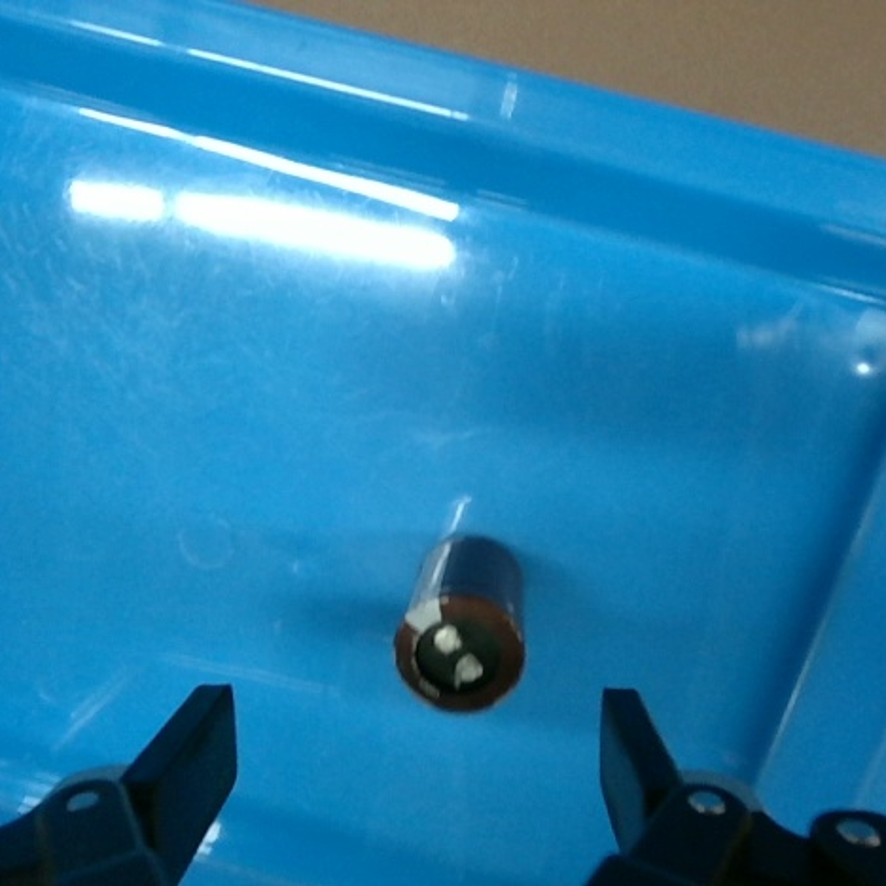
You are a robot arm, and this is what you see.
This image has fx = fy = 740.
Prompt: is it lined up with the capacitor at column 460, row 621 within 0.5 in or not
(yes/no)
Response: No

